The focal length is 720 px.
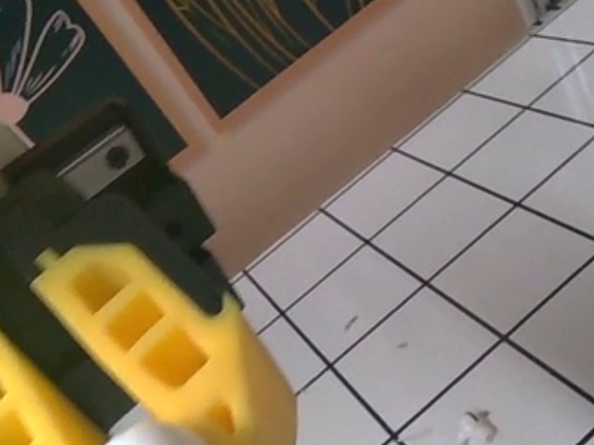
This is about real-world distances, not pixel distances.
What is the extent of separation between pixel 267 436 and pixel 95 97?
632 millimetres

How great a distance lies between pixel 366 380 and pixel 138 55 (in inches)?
15.45

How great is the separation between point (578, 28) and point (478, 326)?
395 mm

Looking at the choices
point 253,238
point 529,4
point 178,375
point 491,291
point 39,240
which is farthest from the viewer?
point 529,4

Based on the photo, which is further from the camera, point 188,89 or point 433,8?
point 433,8

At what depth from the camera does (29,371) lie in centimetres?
13.5

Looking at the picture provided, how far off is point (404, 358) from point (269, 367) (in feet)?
1.299

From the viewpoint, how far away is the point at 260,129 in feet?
2.553

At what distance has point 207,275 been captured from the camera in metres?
0.139

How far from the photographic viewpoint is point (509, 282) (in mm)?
515

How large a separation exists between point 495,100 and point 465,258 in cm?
22.6

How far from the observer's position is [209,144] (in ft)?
2.499

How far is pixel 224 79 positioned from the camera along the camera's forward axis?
750mm

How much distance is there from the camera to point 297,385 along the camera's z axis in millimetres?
554

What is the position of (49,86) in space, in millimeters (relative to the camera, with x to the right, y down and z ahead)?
(-227, -125, 688)

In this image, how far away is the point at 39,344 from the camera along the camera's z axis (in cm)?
16.2

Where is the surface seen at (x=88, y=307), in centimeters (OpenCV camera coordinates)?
(-4.0, 1.7, 14.0)

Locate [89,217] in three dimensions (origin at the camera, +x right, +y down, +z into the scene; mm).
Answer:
(-43, -1, 152)

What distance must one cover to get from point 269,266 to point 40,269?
563mm

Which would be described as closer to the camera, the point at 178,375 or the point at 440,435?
the point at 178,375

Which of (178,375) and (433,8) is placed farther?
(433,8)

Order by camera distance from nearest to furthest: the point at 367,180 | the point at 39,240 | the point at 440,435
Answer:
the point at 39,240, the point at 440,435, the point at 367,180

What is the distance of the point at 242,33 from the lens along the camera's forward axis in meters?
0.747
